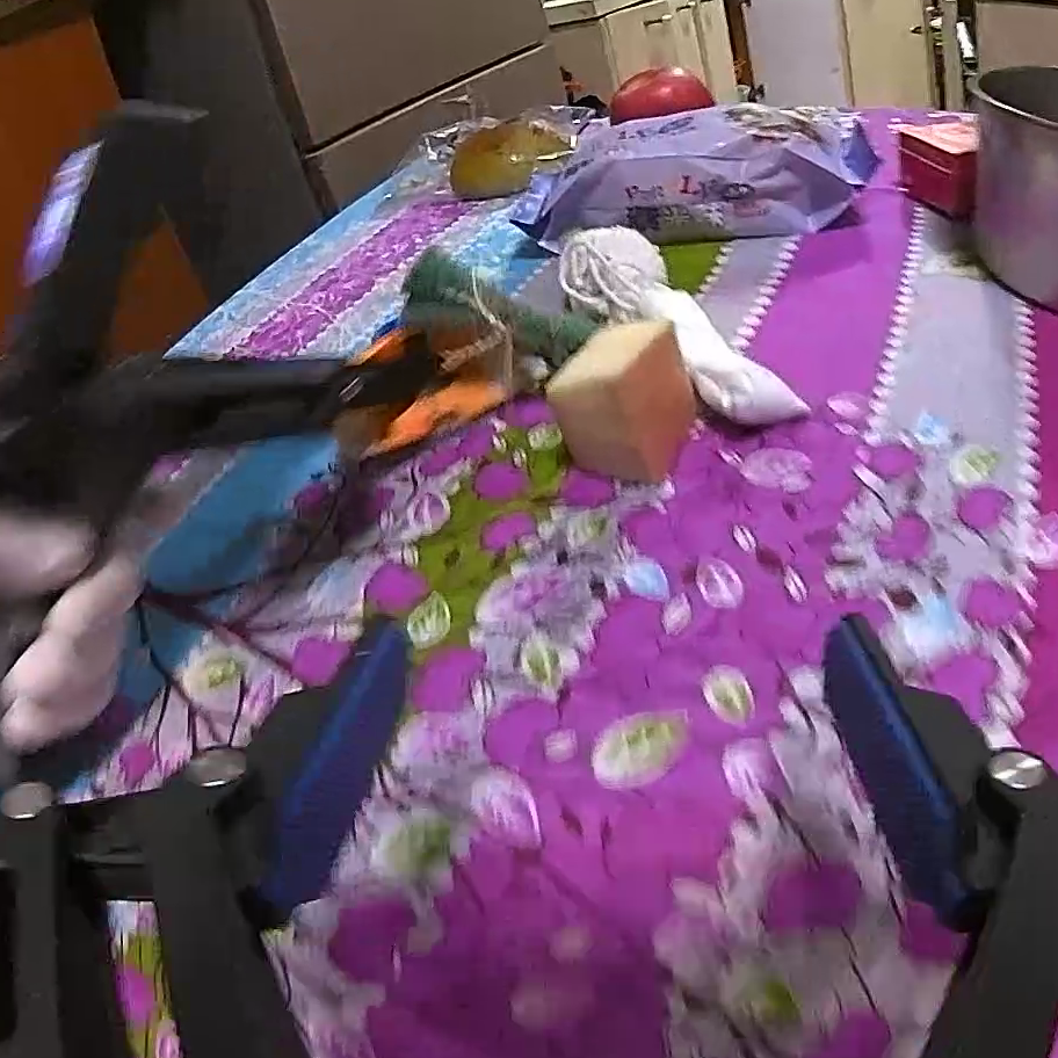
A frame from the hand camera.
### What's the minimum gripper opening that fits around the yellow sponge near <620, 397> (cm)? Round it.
5

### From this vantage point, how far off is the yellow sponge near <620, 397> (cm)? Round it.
22

